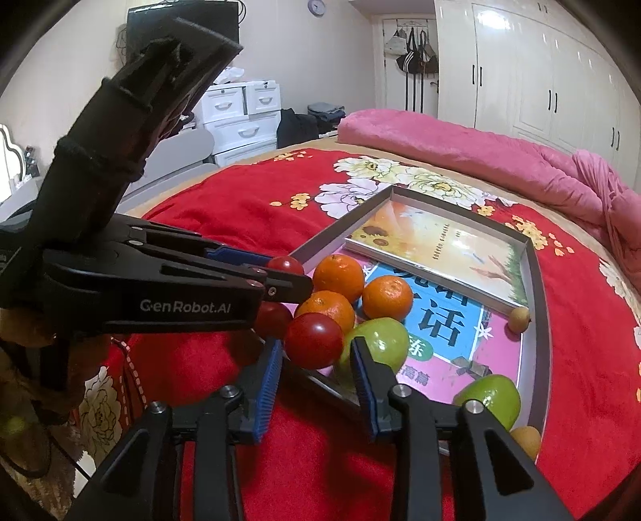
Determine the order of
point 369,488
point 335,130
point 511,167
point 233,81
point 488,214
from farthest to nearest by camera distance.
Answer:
point 335,130 → point 233,81 → point 511,167 → point 488,214 → point 369,488

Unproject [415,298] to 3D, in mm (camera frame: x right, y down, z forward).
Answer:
(85, 16, 203)

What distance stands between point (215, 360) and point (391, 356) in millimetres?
123

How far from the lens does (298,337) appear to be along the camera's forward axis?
0.12 metres

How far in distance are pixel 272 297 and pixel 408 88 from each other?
352.7 cm

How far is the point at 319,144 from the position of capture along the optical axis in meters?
0.74

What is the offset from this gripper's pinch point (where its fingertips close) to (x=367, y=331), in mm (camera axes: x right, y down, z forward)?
(28, -7, 9)

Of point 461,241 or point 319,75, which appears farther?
point 319,75

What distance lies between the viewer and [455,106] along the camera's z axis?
169.4 cm

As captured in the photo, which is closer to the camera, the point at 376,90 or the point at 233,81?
the point at 233,81

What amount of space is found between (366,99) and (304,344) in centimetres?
344.9

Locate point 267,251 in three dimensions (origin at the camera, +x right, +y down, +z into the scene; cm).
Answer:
(-5.8, -3.3, 27.4)

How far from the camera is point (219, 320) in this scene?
7.7 cm

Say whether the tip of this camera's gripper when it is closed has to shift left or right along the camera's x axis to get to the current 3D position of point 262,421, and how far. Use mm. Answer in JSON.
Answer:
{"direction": "left", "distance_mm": 19}

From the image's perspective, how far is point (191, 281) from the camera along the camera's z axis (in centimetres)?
6.6

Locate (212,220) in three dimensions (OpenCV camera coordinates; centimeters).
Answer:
(-14.9, -8.6, 32.0)

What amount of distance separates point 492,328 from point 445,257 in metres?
0.09

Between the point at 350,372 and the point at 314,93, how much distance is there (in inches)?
101.46

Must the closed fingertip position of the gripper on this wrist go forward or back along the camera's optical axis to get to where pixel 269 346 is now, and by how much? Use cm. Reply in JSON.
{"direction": "back", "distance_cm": 2.3}

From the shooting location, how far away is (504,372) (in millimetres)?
140

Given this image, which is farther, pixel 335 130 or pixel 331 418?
pixel 335 130

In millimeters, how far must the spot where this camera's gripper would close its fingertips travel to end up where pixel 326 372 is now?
36

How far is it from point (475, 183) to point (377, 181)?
309 millimetres

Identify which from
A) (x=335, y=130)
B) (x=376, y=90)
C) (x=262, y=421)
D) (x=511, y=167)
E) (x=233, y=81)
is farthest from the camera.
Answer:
(x=376, y=90)

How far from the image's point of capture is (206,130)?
3.262 ft

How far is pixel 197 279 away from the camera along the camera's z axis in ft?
0.23

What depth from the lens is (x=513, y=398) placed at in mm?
94
